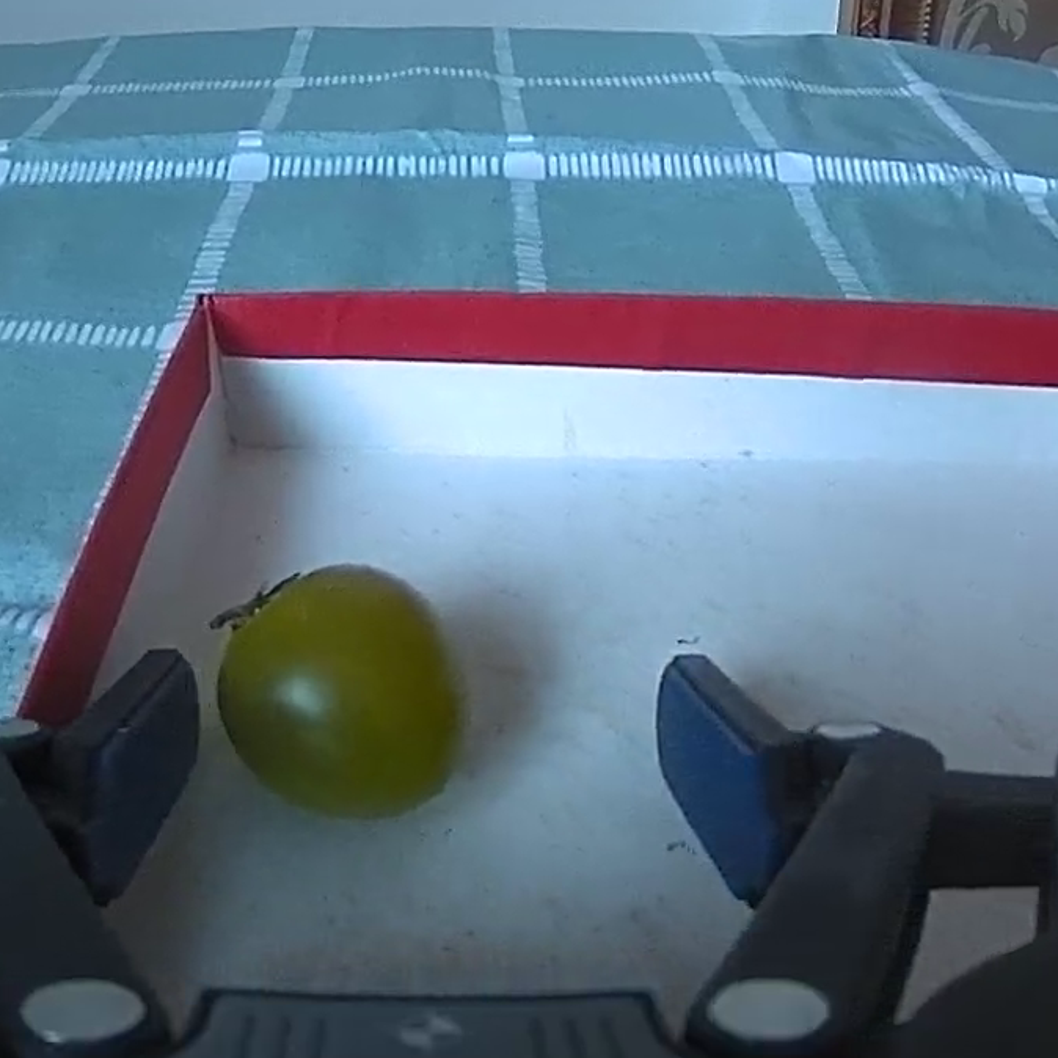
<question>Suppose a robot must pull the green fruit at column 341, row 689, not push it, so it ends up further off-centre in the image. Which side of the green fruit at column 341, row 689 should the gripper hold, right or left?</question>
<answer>left</answer>
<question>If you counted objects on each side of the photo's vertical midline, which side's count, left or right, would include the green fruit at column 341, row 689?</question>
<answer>left</answer>
